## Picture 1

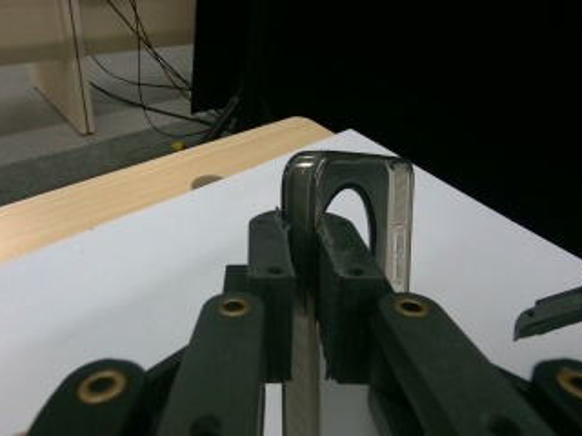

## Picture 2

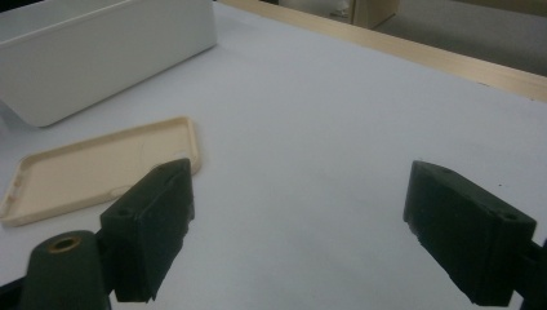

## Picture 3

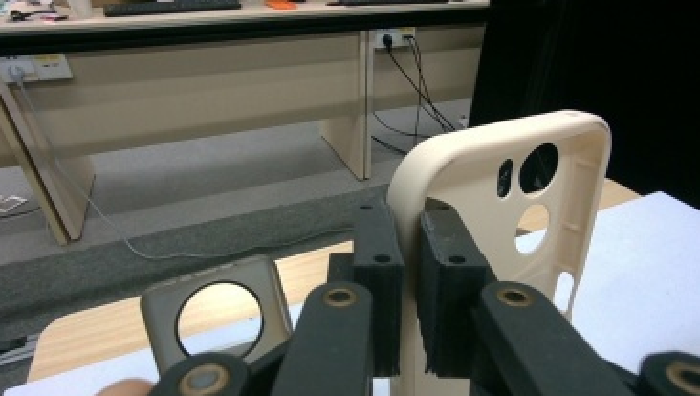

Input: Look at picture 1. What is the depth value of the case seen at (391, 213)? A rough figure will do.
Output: 5 inches
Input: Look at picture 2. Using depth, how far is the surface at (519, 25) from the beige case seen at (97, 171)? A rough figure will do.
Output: 97 inches
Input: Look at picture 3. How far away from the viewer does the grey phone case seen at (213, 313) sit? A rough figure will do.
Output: 17 inches
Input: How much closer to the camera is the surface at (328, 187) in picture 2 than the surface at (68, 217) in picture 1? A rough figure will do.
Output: 6 inches
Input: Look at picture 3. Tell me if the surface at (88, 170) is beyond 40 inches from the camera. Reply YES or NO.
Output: YES
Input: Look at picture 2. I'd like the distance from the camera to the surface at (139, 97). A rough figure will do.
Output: 13 inches
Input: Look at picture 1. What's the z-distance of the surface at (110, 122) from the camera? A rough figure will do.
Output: 68 inches
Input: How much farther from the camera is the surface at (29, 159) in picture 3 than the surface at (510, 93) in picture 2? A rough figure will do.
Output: 44 inches
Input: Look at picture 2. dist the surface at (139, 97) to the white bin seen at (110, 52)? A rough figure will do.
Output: 2 inches
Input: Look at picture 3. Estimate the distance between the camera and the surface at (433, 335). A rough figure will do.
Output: 3 inches
